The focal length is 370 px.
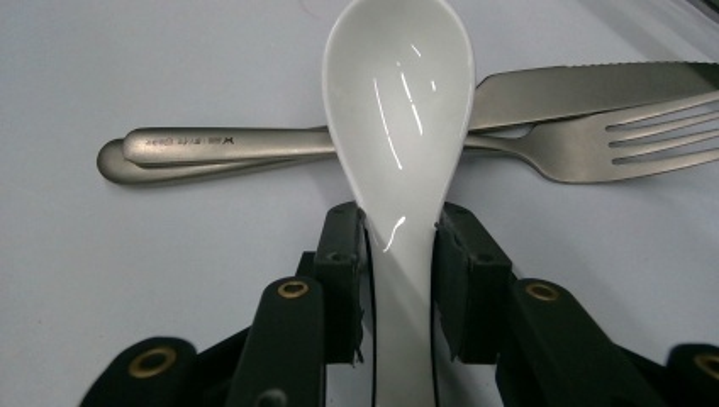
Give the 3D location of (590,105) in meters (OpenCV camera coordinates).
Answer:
(0.075, -0.031, 0.118)

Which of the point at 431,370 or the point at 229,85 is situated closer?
the point at 431,370

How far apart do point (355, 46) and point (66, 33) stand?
14.4 centimetres

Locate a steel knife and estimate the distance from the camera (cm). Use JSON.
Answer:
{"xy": [579, 87], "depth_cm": 12.0}

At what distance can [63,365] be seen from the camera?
0.350 feet

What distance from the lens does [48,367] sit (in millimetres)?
107

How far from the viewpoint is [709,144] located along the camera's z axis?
0.11 m

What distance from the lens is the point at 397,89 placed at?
0.325ft

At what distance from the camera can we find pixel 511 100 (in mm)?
123

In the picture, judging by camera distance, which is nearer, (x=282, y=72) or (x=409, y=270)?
(x=409, y=270)

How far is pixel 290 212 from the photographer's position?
11.8 centimetres

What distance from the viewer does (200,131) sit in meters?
0.12

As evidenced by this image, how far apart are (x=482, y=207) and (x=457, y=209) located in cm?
2.4

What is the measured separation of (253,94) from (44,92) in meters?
0.09

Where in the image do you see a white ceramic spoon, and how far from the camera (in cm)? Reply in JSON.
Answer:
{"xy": [399, 128], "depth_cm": 9.7}

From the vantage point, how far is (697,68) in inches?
4.67

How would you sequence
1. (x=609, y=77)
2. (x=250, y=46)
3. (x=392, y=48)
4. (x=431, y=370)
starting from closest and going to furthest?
(x=431, y=370) → (x=392, y=48) → (x=609, y=77) → (x=250, y=46)

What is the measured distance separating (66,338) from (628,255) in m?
0.17

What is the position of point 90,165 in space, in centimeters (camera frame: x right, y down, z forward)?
(-9.7, -1.4, 13.2)
